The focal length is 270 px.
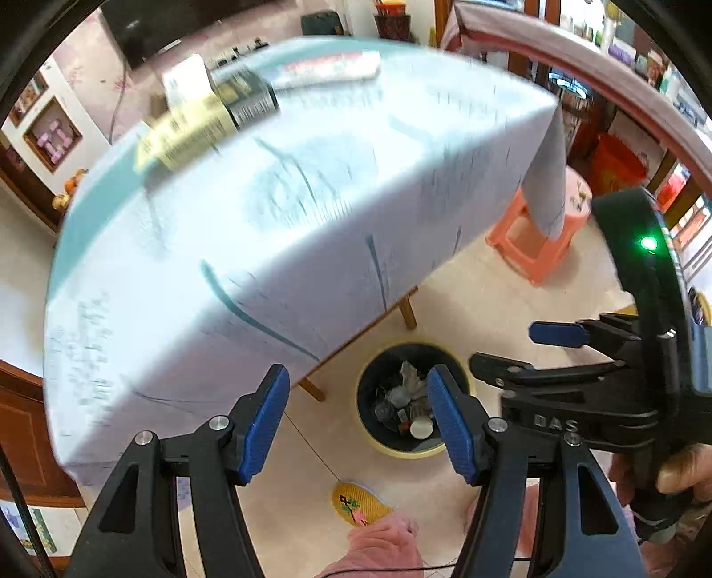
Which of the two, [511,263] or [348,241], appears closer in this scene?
[348,241]

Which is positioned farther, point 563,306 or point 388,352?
point 563,306

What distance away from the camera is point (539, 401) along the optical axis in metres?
0.09

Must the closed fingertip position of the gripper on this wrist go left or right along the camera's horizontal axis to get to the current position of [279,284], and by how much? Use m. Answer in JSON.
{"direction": "left", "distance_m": 0.040}

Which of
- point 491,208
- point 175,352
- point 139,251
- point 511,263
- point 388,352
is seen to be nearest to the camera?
point 175,352

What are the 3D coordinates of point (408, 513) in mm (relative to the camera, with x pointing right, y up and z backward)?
(145, -572, -566)

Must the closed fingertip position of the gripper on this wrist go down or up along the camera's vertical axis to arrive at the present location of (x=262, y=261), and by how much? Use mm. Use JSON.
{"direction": "up", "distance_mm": 56}

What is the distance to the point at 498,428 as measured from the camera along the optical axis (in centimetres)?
7.0

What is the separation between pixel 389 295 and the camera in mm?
250

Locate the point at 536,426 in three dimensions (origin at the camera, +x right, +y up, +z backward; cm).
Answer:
(8.0, -5.5, -9.1)

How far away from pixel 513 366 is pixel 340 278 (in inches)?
4.69

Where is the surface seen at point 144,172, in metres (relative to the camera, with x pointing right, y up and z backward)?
(-0.199, 0.122, -0.182)

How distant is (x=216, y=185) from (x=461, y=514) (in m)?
0.86

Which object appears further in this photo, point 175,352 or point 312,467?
point 312,467

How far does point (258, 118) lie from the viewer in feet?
0.70

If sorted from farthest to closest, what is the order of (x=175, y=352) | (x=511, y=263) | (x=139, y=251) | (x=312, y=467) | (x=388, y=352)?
(x=511, y=263)
(x=312, y=467)
(x=388, y=352)
(x=139, y=251)
(x=175, y=352)

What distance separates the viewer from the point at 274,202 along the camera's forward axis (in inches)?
6.25

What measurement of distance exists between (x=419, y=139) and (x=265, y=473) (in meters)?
0.85

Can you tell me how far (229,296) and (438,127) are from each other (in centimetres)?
18.6

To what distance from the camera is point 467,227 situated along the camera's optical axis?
0.25 m

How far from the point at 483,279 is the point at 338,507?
0.79 metres

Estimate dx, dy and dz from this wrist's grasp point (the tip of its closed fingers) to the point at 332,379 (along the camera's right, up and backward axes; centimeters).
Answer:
(-6.3, -18.7, -62.3)

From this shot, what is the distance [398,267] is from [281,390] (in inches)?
5.70

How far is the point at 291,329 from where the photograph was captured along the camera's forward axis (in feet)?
0.59

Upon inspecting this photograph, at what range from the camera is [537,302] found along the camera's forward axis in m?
0.75

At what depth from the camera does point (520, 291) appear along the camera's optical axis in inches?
30.37

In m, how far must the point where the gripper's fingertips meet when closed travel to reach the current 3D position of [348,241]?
0.07
